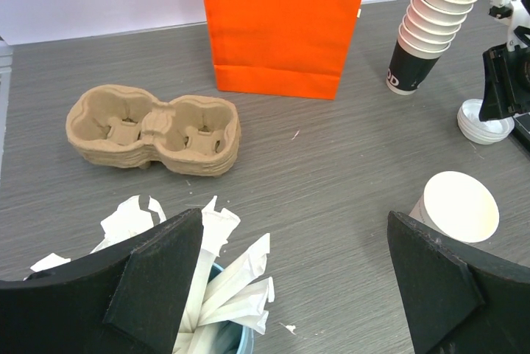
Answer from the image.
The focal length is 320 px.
**Question:** Is my end effector aligned on the bag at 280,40 inside 5 cm? (Y/N)
**Answer:** N.

**Question:** On which side, left or right, of the fingers is the brown pulp cup carrier?
**Answer:** Left.

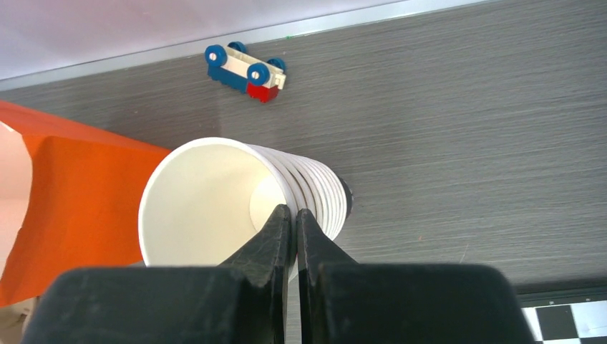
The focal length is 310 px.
**Question:** On which side, left or right, of the fingers is the cup at 220,183?
**Answer:** Left.

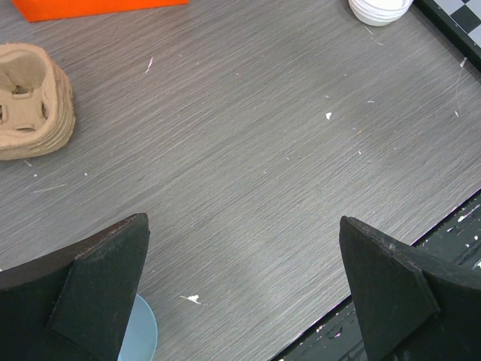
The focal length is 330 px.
**Question:** On which side, left or right, of the fingers is the brown pulp cup carrier?
**Answer:** Left.

